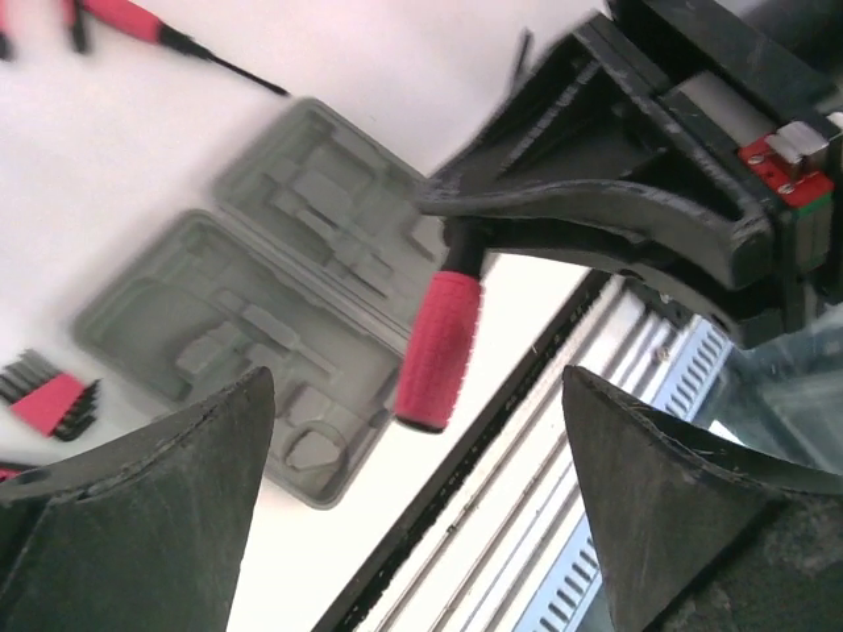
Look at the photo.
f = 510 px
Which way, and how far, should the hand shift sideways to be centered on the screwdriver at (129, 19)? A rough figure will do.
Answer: Left 23 cm.
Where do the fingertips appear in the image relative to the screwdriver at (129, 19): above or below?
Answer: Below.
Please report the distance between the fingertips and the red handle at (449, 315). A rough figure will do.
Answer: 3 cm.
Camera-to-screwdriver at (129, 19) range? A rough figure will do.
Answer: 39 cm.
